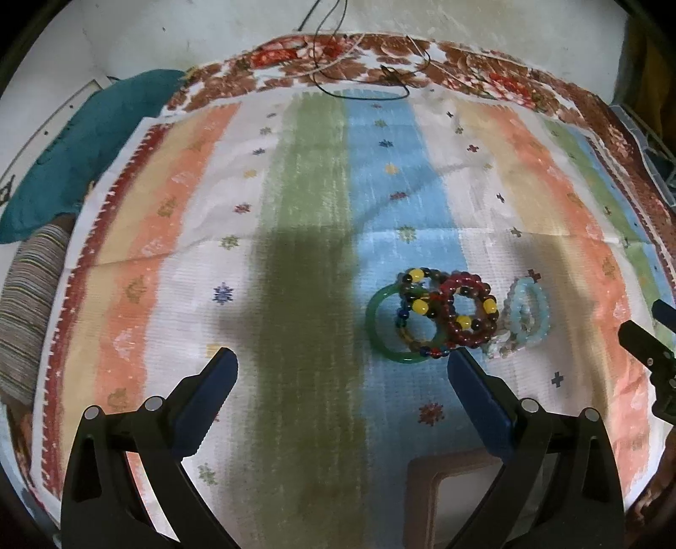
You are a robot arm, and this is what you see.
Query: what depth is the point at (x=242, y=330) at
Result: 22.0 centimeters
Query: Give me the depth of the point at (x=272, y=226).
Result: 27.5 centimeters
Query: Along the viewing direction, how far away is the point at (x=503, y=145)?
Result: 35.4 centimeters
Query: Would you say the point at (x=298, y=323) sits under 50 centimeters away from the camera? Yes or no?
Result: yes
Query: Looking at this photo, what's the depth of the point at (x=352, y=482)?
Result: 15.6 centimeters
